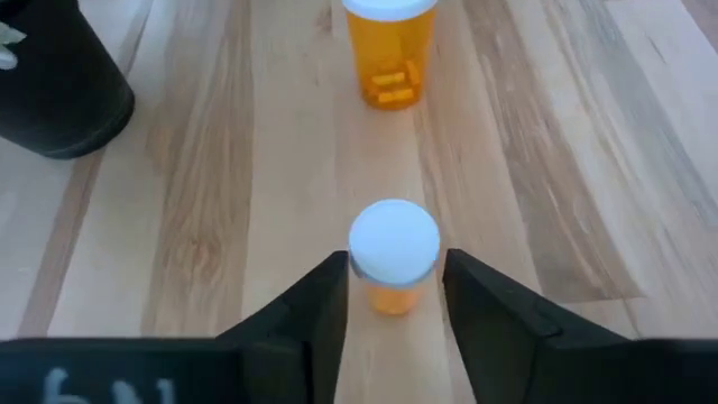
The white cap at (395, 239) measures 2.5 cm across.
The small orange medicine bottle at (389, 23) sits 15.3 cm from the camera.
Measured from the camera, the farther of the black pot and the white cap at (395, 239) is the black pot.
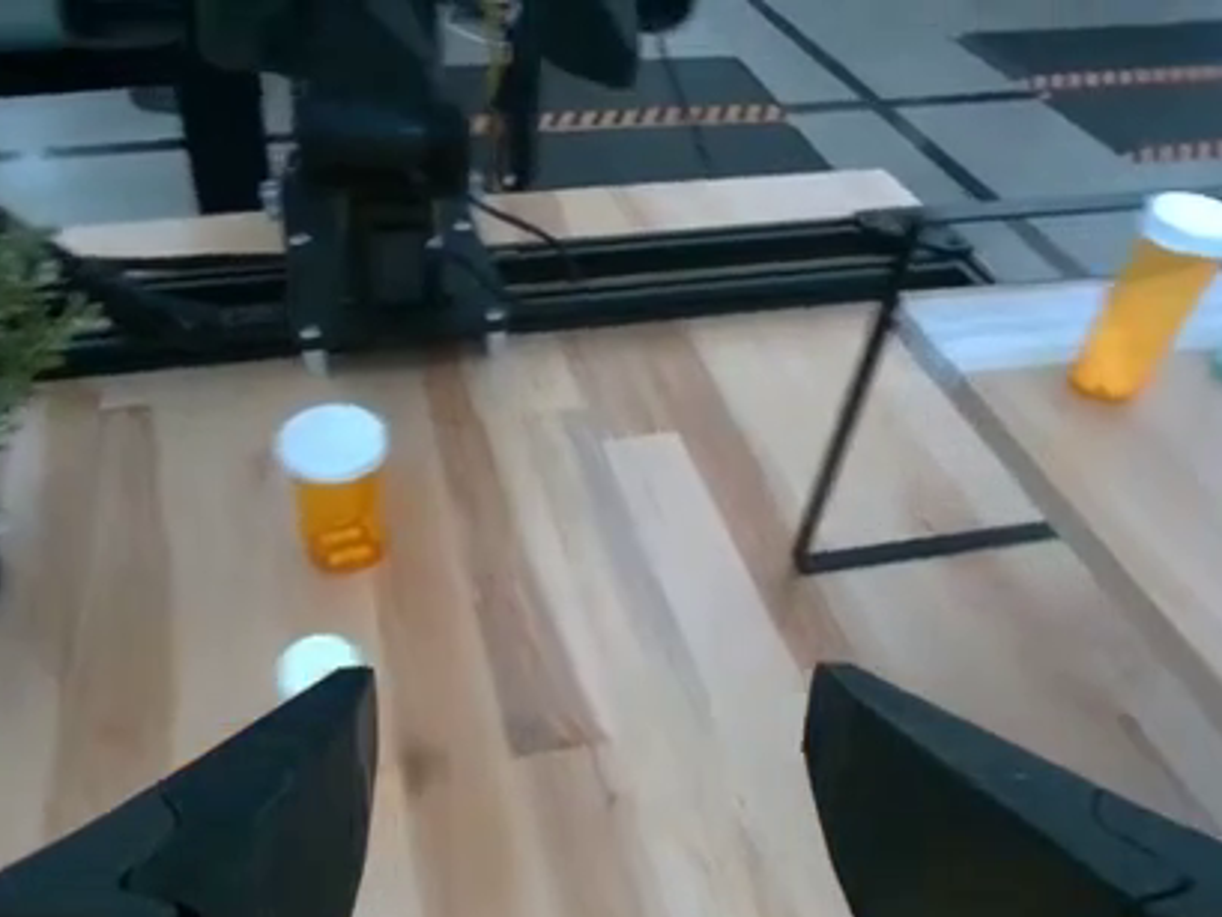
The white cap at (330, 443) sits 41.9 cm from the camera.
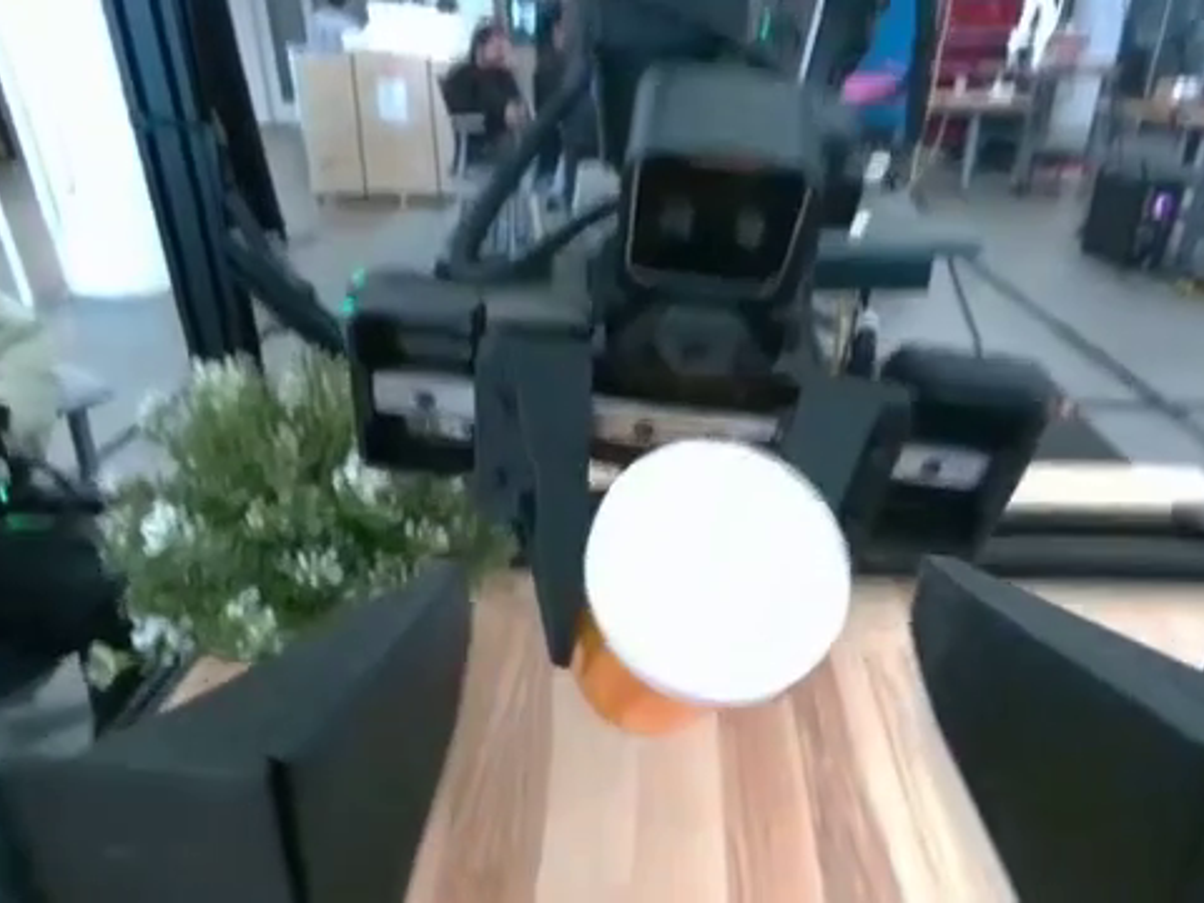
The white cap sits 13.7 cm from the camera.
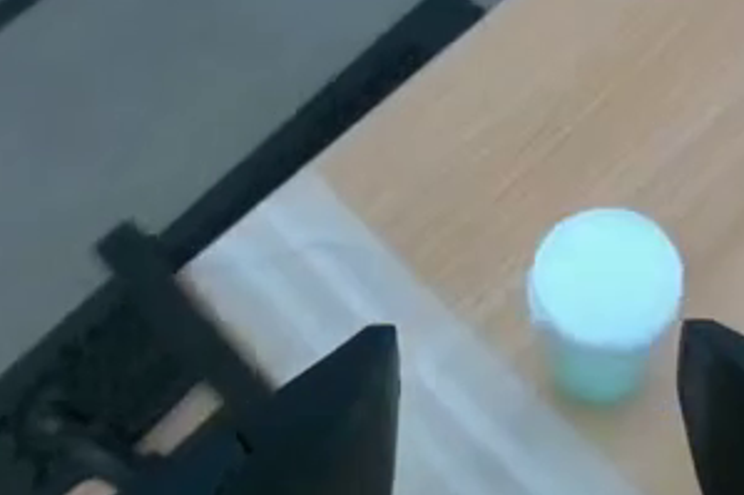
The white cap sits 14.0 cm from the camera.
